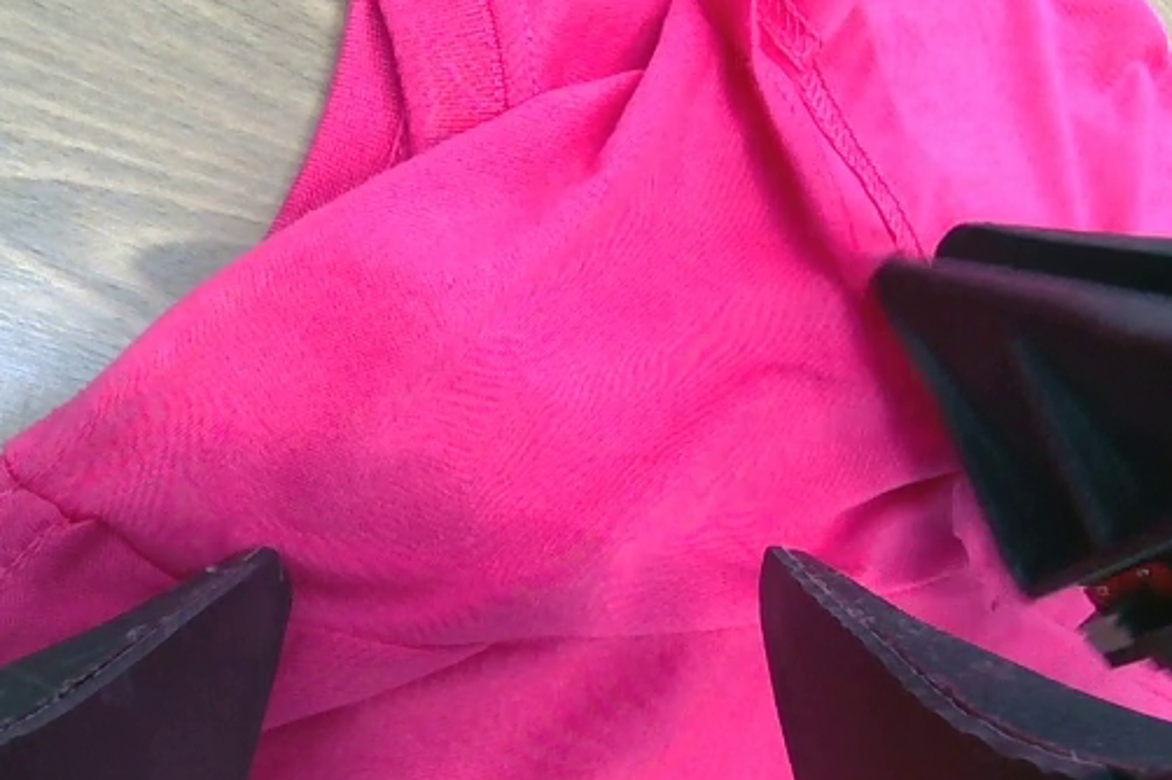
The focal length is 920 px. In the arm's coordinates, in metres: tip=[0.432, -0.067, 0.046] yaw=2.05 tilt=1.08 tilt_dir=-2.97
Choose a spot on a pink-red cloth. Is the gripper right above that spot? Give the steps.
Pink-red cloth: pixel (547, 356)
Going straight down, the gripper lands at: (469, 567)
Gap right in the picture ~ 0.013 m
Gap up in the picture ~ 0.040 m
Picture right, in the arm's axes = (cos(yaw), sin(yaw)) = (cos(2.05), sin(2.05)) = (-0.461, 0.887)
Picture up, in the arm's axes = (-sin(yaw), cos(yaw)) = (-0.887, -0.461)
Move = gap right * picture right + gap up * picture up = 0.013 * (-0.461, 0.887) + 0.040 * (-0.887, -0.461) = (-0.041, -0.007) m
Target = tip + move = (0.432, -0.067) + (-0.041, -0.007) = (0.391, -0.074) m
Length of the move = sqrt((-0.041)**2 + (-0.007)**2) = 0.042 m
Lined up (within 0.02 m)? 0.042 >= 0.02, so no
